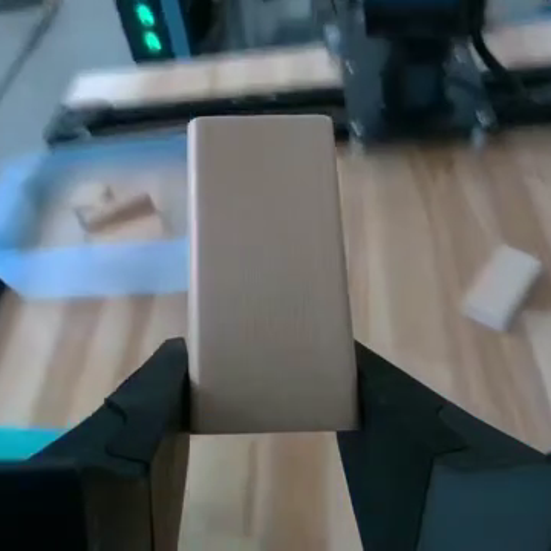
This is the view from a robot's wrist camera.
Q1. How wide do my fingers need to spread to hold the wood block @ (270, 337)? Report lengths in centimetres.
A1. 2.7 centimetres

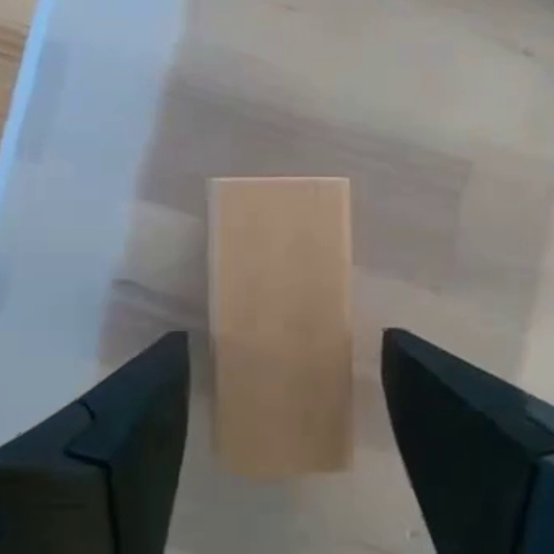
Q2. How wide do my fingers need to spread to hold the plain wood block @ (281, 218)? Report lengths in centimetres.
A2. 2.8 centimetres

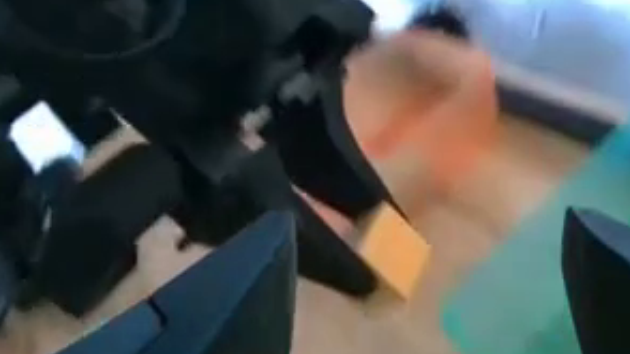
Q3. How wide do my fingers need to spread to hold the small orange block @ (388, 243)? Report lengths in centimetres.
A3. 3.5 centimetres

